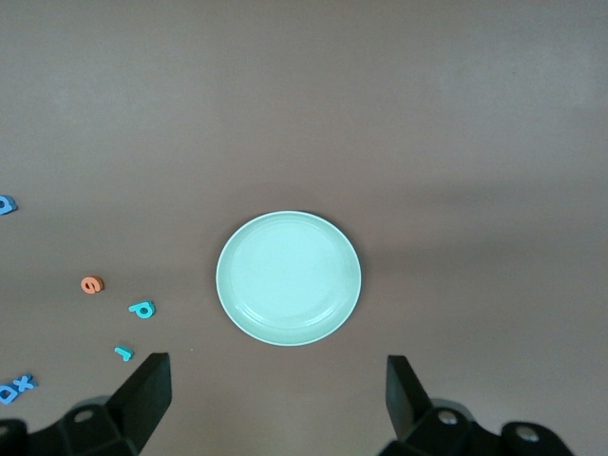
the green plate depth = 524 mm
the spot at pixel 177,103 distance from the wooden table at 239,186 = wooden table not visible
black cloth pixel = no black cloth in view
